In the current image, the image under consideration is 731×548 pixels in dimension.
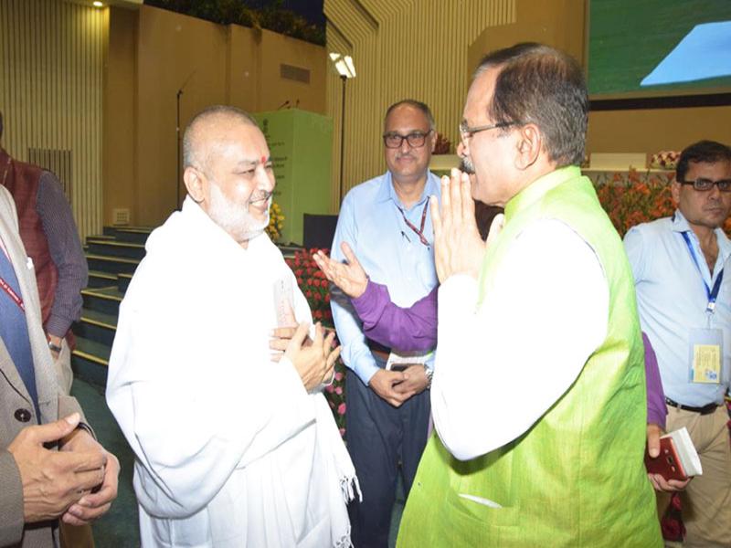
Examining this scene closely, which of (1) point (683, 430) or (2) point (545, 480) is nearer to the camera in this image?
(2) point (545, 480)

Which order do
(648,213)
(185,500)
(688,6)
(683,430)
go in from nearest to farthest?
(185,500) → (683,430) → (648,213) → (688,6)

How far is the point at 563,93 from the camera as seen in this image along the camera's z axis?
3.88 feet

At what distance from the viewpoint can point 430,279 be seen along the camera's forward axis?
240 cm

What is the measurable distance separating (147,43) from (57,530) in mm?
11282

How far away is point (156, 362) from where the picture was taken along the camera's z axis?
4.53 feet

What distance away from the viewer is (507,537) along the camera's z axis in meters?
1.14

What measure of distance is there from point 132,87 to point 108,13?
129 cm

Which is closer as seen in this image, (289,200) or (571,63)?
(571,63)

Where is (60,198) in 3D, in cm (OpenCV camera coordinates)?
(-144, -36, 275)

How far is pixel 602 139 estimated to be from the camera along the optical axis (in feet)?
30.5

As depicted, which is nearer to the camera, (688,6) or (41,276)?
(41,276)

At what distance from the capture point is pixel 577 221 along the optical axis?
109 centimetres

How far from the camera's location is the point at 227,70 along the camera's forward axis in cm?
1224

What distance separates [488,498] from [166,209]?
11.5m

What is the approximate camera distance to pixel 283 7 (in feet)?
42.7

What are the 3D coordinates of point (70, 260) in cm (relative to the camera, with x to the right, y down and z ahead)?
(-140, -6, 277)

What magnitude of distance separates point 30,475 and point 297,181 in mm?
7911

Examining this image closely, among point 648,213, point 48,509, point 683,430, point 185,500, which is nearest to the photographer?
point 48,509

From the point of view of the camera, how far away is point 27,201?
263 cm

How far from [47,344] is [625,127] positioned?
951cm

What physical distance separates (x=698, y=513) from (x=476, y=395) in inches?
90.1

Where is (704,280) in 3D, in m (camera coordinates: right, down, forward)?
(1.48, 0.03, 2.54)
